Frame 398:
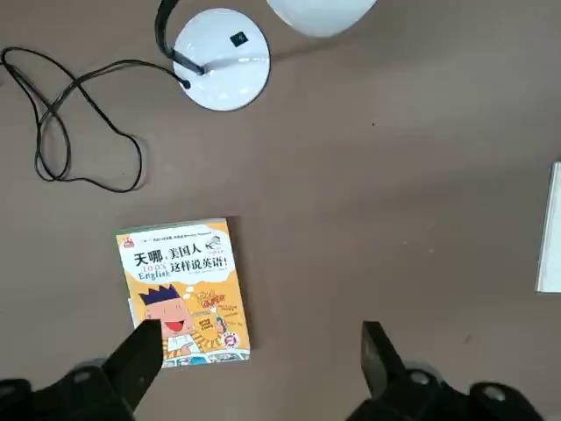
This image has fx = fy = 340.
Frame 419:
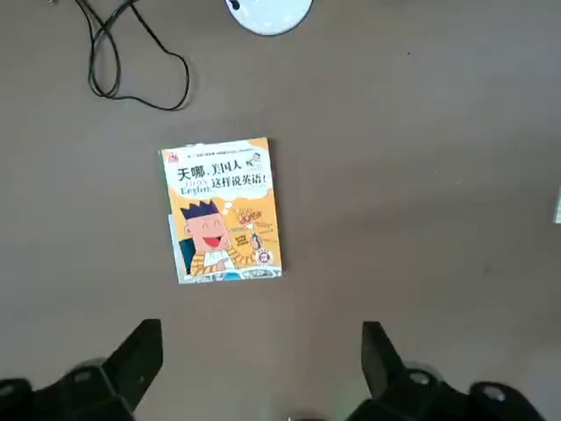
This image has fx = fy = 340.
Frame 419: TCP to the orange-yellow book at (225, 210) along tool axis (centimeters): 42.1
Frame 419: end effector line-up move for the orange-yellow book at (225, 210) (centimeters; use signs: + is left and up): (+9.4, +0.5)
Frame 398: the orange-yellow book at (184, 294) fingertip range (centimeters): 42.0
